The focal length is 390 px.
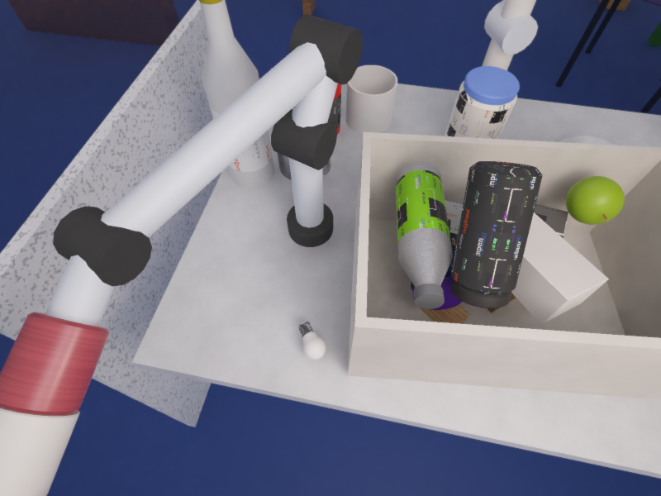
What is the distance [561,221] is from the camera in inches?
19.53

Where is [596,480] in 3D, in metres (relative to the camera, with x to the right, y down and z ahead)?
(0.693, 0.605, 1.002)

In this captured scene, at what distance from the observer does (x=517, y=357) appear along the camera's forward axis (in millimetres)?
386

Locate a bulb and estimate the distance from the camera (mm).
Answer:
(311, 341), 487 mm

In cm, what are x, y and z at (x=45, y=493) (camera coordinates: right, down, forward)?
(-22.3, 19.1, 30.1)

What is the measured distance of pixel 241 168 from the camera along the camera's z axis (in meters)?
0.621

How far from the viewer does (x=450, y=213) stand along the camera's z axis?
52.6 centimetres

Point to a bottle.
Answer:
(423, 231)

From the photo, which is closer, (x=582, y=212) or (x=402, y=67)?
(x=582, y=212)

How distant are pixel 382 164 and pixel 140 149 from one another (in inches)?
15.72

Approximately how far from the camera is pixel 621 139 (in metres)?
0.729

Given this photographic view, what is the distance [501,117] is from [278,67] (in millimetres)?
388

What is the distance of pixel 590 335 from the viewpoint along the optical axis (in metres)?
0.345

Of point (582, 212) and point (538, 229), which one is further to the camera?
point (582, 212)

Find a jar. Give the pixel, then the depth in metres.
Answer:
(493,231), 0.365 metres

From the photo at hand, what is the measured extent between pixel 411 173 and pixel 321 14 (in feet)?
7.211

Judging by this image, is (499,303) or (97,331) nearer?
(97,331)

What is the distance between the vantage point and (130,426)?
1069 mm

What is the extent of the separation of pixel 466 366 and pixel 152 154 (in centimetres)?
59.3

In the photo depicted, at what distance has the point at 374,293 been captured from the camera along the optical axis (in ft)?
1.811
